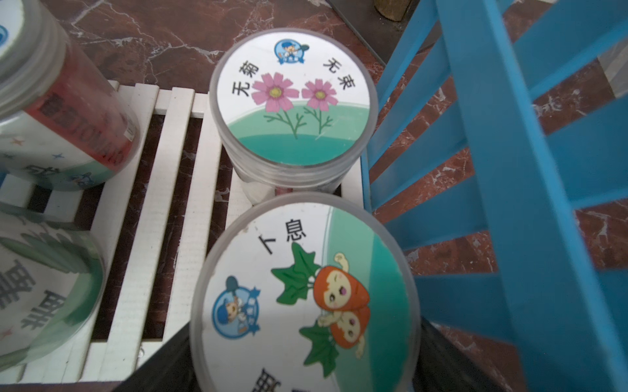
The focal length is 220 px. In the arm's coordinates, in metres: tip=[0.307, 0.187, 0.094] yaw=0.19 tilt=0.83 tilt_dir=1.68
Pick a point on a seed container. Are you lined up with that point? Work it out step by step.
Seed container: at (303, 298)
Spot straight below the gripper: (308, 323)
Offset right in the picture ≈ -0.004 m
Offset up in the picture ≈ 0.010 m
Picture right, in the arm's axes = (cos(yaw), sin(yaw)) = (cos(0.19), sin(0.19)) = (0.982, 0.189)
Picture up, in the arm's axes = (-sin(yaw), cos(yaw)) = (-0.189, 0.982)
Move = offset right × picture right + offset up × picture up = -0.004 × (0.982, 0.189) + 0.010 × (-0.189, 0.982) = (-0.006, 0.009) m
New position = tip + move = (0.307, 0.187) + (-0.006, 0.009) = (0.301, 0.196) m
Distance to move = √((-0.006)² + 0.009²) = 0.011 m
Lined up (within 0.02 m)? 0.011 < 0.02, so yes
